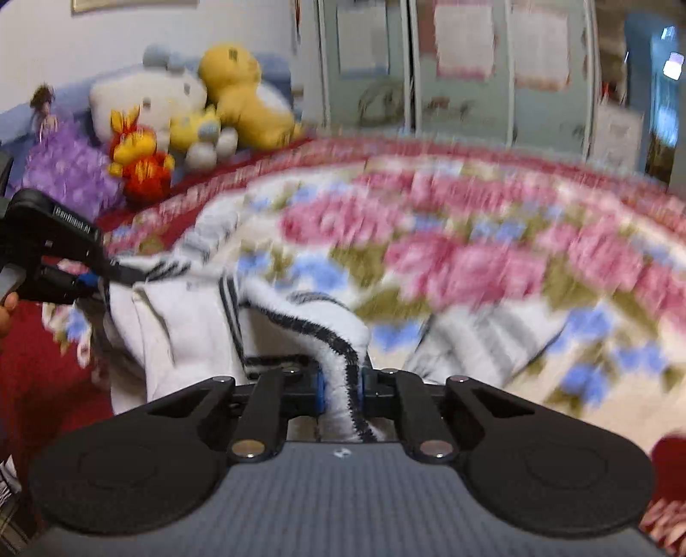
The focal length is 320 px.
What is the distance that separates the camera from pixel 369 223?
2.140ft

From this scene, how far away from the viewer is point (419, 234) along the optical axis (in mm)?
589

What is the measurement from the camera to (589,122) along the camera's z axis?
154.9 centimetres

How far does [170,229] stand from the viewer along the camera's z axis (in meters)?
0.766

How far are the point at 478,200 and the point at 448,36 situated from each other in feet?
6.094

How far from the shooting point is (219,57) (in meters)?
1.120

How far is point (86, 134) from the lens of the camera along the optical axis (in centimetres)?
77.6

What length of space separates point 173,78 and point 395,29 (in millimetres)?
1709

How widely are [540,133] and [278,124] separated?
180.0 cm

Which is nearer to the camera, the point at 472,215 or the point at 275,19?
the point at 472,215

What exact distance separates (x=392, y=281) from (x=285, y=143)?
122.1 centimetres

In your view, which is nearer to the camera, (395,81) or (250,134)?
(250,134)

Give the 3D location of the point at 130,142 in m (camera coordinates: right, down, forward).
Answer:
(-0.697, -0.448, 0.808)

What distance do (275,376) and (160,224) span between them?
90.5 cm

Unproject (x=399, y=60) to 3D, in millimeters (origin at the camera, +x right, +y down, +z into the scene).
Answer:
(413, -1628, 1948)

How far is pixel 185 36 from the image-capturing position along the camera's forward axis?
122.6cm

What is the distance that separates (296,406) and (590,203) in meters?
0.957

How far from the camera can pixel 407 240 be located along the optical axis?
576mm

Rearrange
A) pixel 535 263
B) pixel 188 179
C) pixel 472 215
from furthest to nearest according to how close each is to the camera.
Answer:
pixel 188 179 → pixel 472 215 → pixel 535 263

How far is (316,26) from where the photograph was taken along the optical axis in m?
2.014

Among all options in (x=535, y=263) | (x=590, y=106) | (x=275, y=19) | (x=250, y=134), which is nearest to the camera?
(x=535, y=263)

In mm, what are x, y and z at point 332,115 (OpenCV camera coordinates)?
(-100, -1370, 2429)

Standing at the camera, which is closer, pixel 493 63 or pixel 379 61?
pixel 493 63
